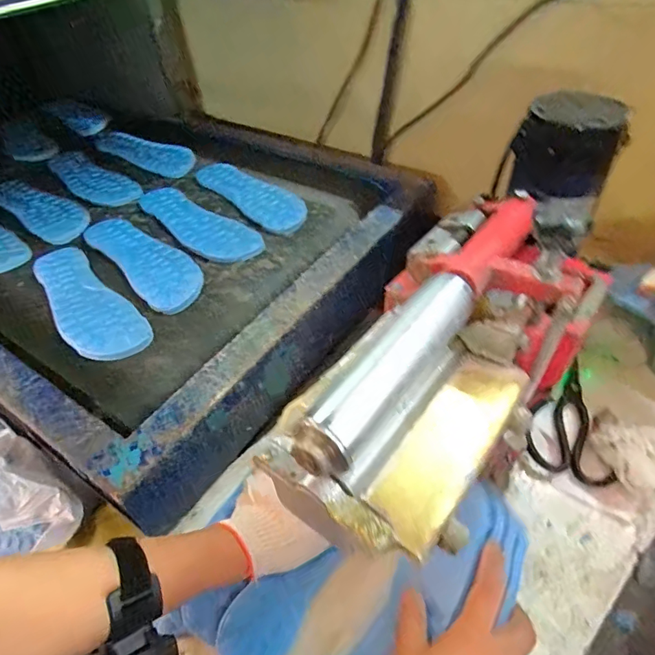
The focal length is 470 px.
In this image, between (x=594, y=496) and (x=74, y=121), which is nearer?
(x=594, y=496)

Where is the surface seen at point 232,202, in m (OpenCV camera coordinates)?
(-0.142, -0.186, 0.701)

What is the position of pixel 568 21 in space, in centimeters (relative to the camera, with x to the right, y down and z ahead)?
(26.8, -34.0, 52.2)

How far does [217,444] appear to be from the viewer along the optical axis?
18.93 inches

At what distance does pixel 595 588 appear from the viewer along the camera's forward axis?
1.390 feet

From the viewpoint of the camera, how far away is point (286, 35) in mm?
842

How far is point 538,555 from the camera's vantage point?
17.61 inches

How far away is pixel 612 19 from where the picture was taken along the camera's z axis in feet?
1.645

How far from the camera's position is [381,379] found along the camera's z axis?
27.9cm

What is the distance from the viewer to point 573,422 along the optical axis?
53.6 centimetres

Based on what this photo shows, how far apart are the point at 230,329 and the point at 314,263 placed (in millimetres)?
140

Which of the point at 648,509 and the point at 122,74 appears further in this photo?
the point at 122,74

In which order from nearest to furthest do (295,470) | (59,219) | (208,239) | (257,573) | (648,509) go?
(295,470) → (257,573) → (648,509) → (208,239) → (59,219)

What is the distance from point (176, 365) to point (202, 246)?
200 millimetres

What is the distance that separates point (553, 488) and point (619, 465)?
6.8cm

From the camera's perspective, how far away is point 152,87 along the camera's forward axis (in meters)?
1.009

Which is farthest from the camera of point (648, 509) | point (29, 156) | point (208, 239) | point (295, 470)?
point (29, 156)

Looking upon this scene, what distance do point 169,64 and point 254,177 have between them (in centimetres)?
37.4

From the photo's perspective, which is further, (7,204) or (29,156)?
(29,156)

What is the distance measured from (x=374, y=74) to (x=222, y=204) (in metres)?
0.300

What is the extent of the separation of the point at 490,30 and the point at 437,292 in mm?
431

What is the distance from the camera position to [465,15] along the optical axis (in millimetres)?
579

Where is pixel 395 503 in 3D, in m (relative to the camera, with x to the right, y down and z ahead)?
(0.040, 0.103, 0.276)
